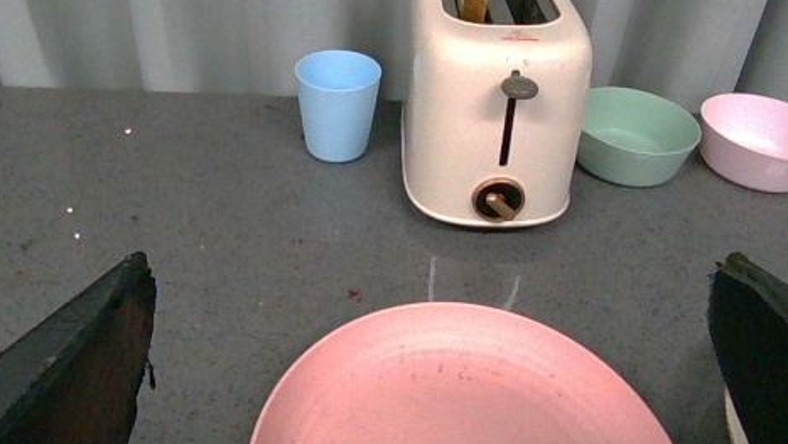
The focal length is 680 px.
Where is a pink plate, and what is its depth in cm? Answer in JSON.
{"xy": [434, 414], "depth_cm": 40.5}
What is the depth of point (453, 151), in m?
0.504
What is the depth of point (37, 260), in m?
0.502
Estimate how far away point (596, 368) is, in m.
0.411
